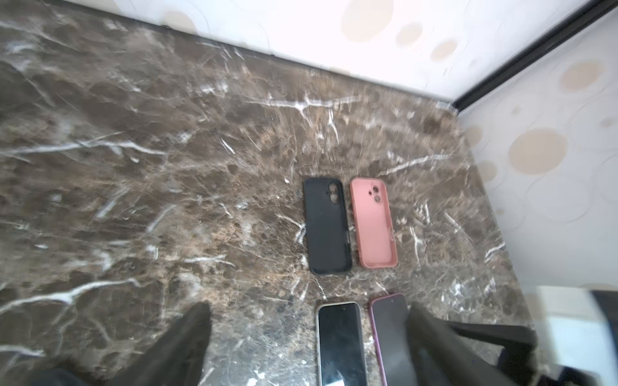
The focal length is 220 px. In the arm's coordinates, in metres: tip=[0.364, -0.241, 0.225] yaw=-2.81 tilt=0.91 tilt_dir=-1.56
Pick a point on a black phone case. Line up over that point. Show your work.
Black phone case: pixel (327, 220)
Going straight down, the gripper lands at: (239, 297)
Gap right in the picture ≈ 0.128 m
Gap up in the picture ≈ 0.106 m
Picture right, in the arm's axes = (cos(yaw), sin(yaw)) = (cos(-2.81), sin(-2.81)) = (-0.946, -0.326)
Picture up, in the arm's axes = (-sin(yaw), cos(yaw)) = (0.326, -0.946)
Move = gap right × picture right + gap up × picture up = 0.128 × (-0.946, -0.326) + 0.106 × (0.326, -0.946) = (-0.087, -0.142) m
New position = tip + move = (0.364, -0.241) + (-0.087, -0.142) = (0.277, -0.383) m
Distance to move = √((-0.087)² + (-0.142)²) = 0.167 m
Lined up already (within 0.02 m)? 0.167 ≥ 0.02, so no
